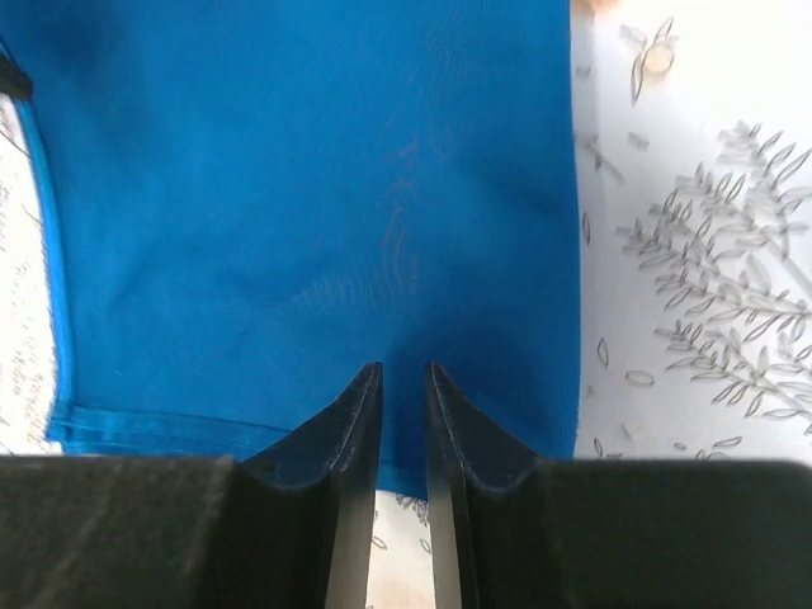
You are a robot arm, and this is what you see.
The approach-axis offset between the TCP and the cloth seen at <294, 193> is 6.7 centimetres.
Lining my fingers up with the cloth seen at <294, 193> takes a sideways move of 3.9 centimetres left.
